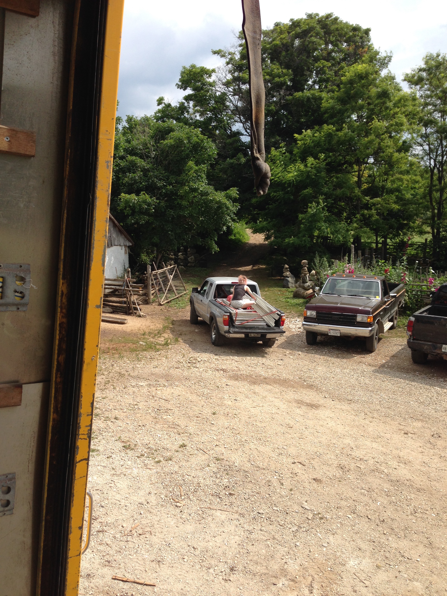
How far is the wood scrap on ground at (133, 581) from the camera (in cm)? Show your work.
Edges: (112, 576), (155, 585)
Real size ≈ 33.0 cm
Size in the image = sqrt((155 - 112)^2 + (585 - 576)^2) = 44 px
Focal length ≈ 450 px
Distance = focal length * real size / size in the image = 450 * 33.0 / 44 = 337.5 cm
